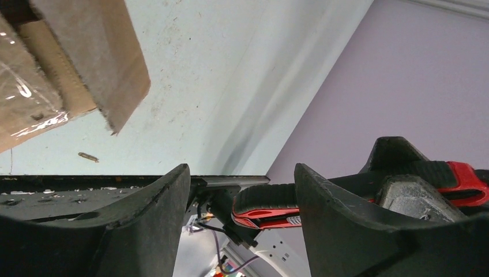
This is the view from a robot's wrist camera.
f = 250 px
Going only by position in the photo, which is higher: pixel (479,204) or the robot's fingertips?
The robot's fingertips are higher in the photo.
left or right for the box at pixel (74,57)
Going by the photo, left.
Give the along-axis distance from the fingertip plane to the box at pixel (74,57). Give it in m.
0.006 meters or so.
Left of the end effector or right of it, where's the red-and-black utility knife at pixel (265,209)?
From what I can see, right.
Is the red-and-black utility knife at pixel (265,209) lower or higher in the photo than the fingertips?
In the photo, the red-and-black utility knife at pixel (265,209) appears lower than the fingertips.
